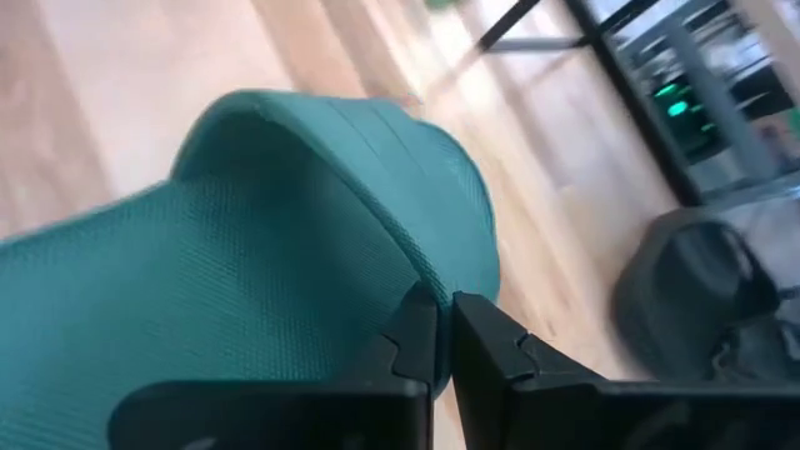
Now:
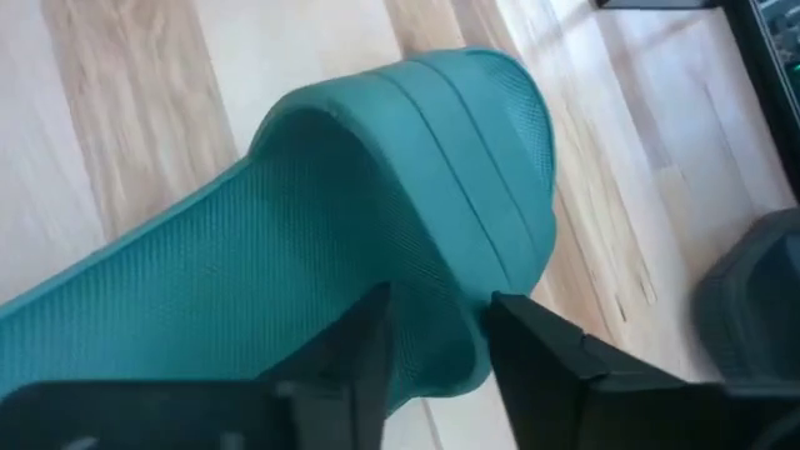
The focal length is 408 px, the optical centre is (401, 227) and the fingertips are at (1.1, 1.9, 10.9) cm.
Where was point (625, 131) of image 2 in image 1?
[527, 160]
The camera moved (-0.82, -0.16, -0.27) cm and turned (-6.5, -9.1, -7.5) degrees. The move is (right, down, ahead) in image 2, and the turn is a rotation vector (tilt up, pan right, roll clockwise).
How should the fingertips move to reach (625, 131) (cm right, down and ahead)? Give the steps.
Match in image 1: (527, 160)
Lens distortion: small
With the camera's turn undone = (527, 160) rotated by (6.5, 9.1, 7.5) degrees = (618, 128)
Parallax in x = 618 - 625 = -7 px, too small to triangulate
Estimated depth ≈ 27.5 cm
Right of the camera ≈ 15.3 cm
Down from the camera ≈ -6.5 cm
From the fingertips = (right, down, depth) - fingertips = (15.3, -6.5, 27.5) - (1.1, 1.9, 10.9) = (14.2, -8.4, 16.6) cm
Would closing now pinch that exact spot? no
